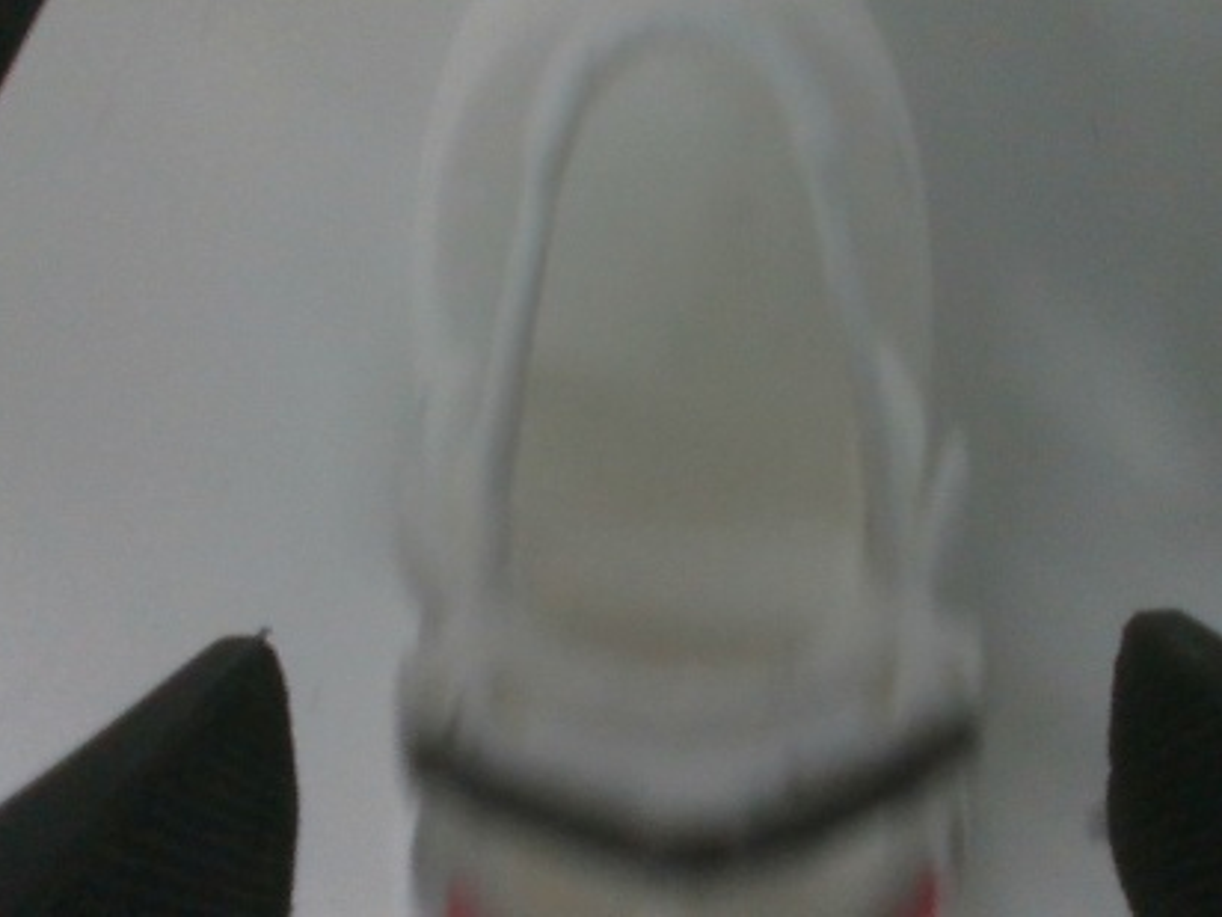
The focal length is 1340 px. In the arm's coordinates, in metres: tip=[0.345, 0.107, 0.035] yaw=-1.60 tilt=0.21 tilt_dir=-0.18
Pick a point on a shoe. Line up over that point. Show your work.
Shoe: at (671, 413)
Spot straight below the gripper: (691, 590)
Error right in the image ≈ -0.002 m
Error up in the image ≈ 0.020 m
Image right, in the arm's axes = (cos(yaw), sin(yaw)) = (cos(-1.60), sin(-1.60)) = (-0.029, -1.000)
Image up, in the arm's axes = (-sin(yaw), cos(yaw)) = (1.000, -0.029)
Move = error right · image right + error up · image up = -0.002 · (-0.029, -1.000) + 0.020 · (1.000, -0.029) = (0.020, 0.001) m
New position = tip + move = (0.345, 0.107) + (0.020, 0.001) = (0.365, 0.108) m
Length of the move = √(0.020² + 0.001²) = 0.02002 m
Lined up already (within 0.02 m)? 0.02002 ≥ 0.02, so no
